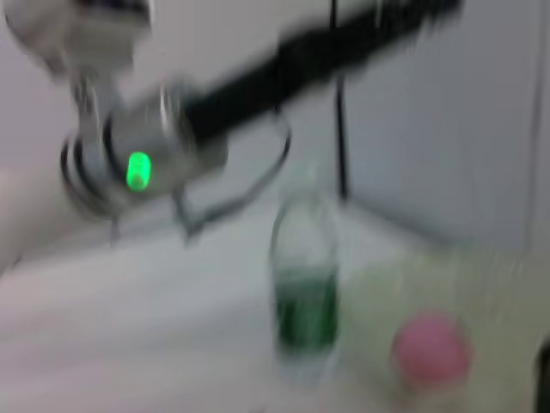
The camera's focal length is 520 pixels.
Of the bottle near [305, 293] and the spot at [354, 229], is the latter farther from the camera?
yep
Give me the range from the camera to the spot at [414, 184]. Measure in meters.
0.732 m
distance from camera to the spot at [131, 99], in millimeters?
773 mm
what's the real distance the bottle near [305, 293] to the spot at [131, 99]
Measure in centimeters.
47.8 cm
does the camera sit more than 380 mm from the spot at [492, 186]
yep
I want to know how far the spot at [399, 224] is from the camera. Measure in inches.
30.9 in
